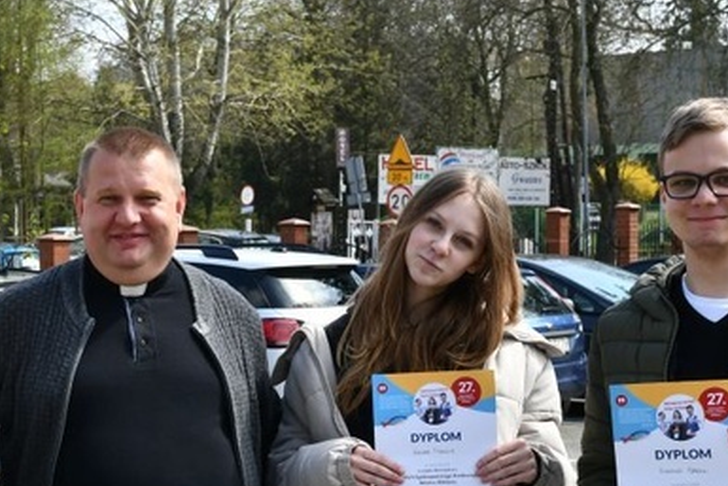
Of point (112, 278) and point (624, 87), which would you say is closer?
point (112, 278)

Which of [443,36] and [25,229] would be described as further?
[443,36]

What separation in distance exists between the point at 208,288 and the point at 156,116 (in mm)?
39572

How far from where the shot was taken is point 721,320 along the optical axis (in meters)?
3.47

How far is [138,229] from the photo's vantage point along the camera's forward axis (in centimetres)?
359

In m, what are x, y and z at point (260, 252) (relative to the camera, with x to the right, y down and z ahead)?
(-0.94, 0.08, 14.73)

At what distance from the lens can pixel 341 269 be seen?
1427cm

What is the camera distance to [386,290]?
3745mm

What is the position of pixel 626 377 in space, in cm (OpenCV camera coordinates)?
(56, 29, 349)

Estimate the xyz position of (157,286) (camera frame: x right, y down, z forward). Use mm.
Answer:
(-473, 99, 3705)

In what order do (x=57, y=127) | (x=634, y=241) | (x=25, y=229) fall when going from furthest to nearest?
(x=57, y=127), (x=25, y=229), (x=634, y=241)

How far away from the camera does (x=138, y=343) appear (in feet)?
11.7

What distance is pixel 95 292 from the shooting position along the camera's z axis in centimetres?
366

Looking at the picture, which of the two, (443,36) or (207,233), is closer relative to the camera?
(207,233)

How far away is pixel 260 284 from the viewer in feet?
45.3

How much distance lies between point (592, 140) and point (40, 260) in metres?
44.9

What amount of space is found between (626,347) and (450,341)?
1.37ft

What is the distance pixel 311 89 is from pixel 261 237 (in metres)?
5.09

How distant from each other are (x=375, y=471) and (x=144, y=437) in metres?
0.51

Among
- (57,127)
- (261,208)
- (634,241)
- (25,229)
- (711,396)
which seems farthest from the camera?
(261,208)

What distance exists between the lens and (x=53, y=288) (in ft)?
12.0

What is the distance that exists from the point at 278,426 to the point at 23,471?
0.64 m

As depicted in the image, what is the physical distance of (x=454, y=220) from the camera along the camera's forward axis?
12.1ft
